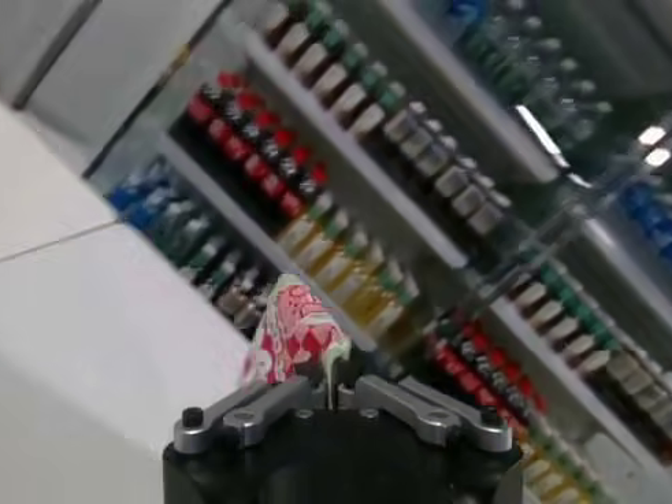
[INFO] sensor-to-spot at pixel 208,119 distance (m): 1.23
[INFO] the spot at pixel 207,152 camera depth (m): 1.26
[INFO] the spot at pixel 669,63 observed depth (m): 1.30
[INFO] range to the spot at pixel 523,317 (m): 1.40
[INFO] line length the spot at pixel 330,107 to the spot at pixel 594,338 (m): 1.04
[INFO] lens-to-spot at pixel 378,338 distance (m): 1.36
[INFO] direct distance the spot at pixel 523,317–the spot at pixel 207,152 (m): 1.05
